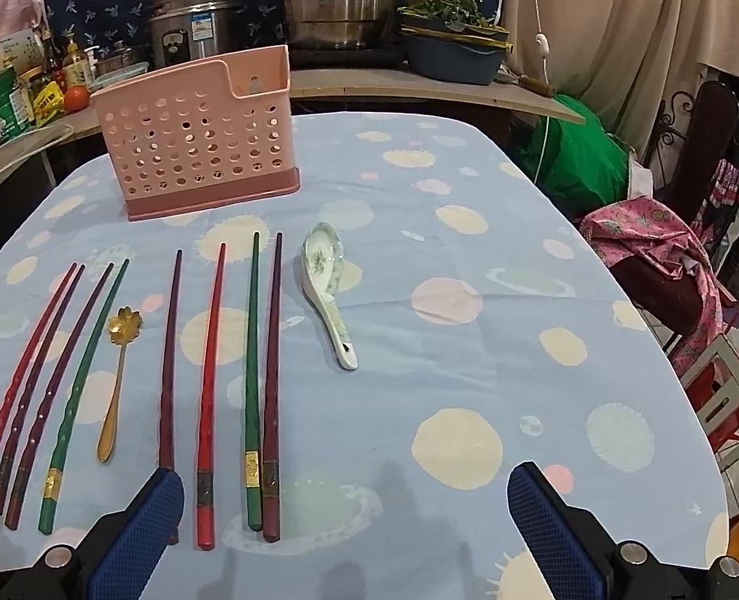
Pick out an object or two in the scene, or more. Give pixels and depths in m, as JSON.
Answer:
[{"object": "pink perforated plastic utensil holder", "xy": [199, 139], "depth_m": 0.324}, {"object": "pale blue planet-print cloth", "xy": [474, 326], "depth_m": 0.253}, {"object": "gold spoon", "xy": [117, 377], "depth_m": 0.218}]

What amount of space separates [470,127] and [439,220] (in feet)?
1.138

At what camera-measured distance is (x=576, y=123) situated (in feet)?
2.305

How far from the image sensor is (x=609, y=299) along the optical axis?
28.7 centimetres

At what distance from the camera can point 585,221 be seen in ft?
2.791

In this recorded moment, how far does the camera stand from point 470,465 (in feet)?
0.604

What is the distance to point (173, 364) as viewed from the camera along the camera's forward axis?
227mm

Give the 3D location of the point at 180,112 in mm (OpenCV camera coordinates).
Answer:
(-164, -174, 303)

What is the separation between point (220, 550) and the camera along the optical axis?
147 mm

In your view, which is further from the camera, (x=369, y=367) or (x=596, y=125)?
(x=596, y=125)

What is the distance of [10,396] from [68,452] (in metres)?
0.090

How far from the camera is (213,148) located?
1.108ft

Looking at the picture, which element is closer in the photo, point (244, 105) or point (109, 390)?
point (109, 390)

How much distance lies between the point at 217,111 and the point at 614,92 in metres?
1.292

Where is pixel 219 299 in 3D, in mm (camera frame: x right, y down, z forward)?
(-105, -2, 269)

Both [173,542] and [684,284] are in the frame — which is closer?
[173,542]

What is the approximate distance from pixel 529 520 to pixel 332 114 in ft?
2.091

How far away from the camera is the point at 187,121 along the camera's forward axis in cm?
30.9
